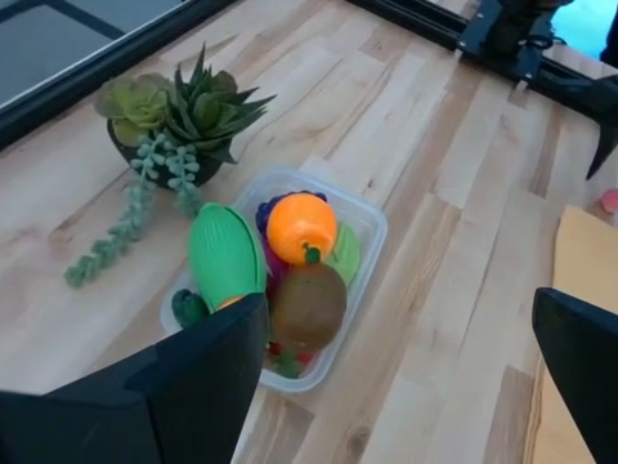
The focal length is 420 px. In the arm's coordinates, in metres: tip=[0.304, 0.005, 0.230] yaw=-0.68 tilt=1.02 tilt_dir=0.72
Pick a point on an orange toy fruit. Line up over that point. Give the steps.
Orange toy fruit: at (300, 231)
Where the gripper would land: (287, 459)
Gap right in the picture ≈ -0.016 m, after correcting for the viewing angle (in raw pixels, the point is right of the landing spot)
Gap up in the picture ≈ 0.131 m
Picture right, in the arm's axes = (cos(yaw), sin(yaw)) = (cos(-0.68), sin(-0.68)) = (0.778, -0.629)
Picture up, in the arm's axes = (-sin(yaw), cos(yaw)) = (0.629, 0.778)
Move = gap right · picture right + gap up · picture up = -0.016 · (0.778, -0.629) + 0.131 · (0.629, 0.778) = (0.070, 0.112) m
Target = tip + move = (0.304, 0.005) + (0.070, 0.112) = (0.374, 0.117) m
Length of the move = √(0.070² + 0.112²) = 0.132 m
Lined up to begin with (within 0.02 m)? 0.132 ≥ 0.02, so no
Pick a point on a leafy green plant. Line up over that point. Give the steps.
Leafy green plant: at (131, 98)
Where the gripper would land: (287, 459)
Gap right in the picture ≈ -0.165 m
Gap up in the picture ≈ 0.242 m
Picture right, in the arm's axes = (cos(yaw), sin(yaw)) = (cos(-0.68), sin(-0.68)) = (0.778, -0.629)
Picture up, in the arm's axes = (-sin(yaw), cos(yaw)) = (0.629, 0.778)
Move = gap right · picture right + gap up · picture up = -0.165 · (0.778, -0.629) + 0.242 · (0.629, 0.778) = (0.024, 0.292) m
Target = tip + move = (0.304, 0.005) + (0.024, 0.292) = (0.328, 0.297) m
Length of the move = √(0.024² + 0.292²) = 0.293 m
Lined up to begin with (within 0.02 m)? 0.293 ≥ 0.02, so no
